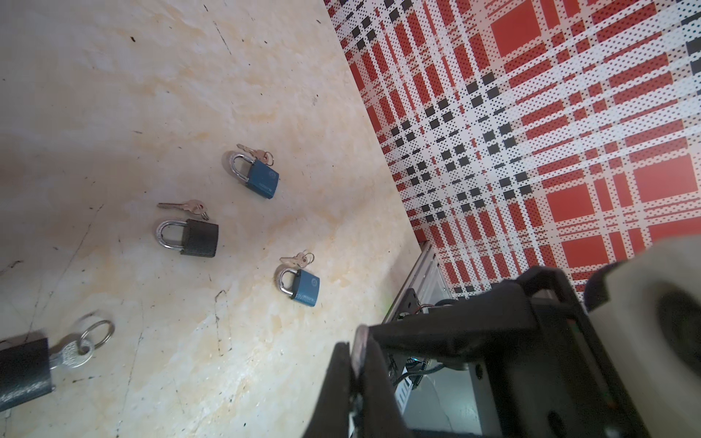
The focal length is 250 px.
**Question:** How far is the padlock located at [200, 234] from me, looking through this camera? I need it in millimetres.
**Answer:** 240 mm

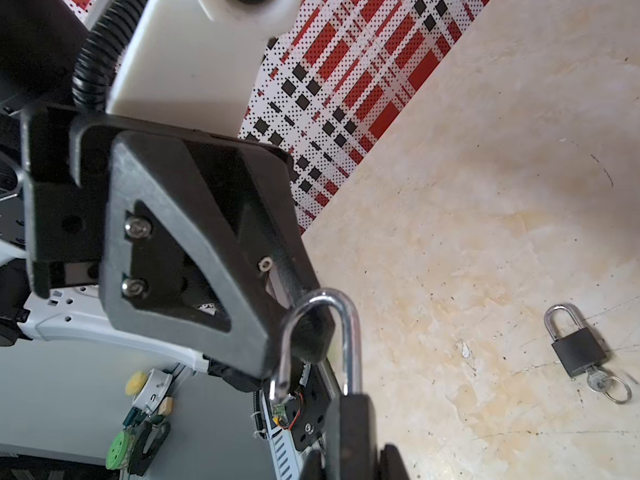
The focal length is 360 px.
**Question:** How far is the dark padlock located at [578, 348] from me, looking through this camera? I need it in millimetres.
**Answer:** 301 mm

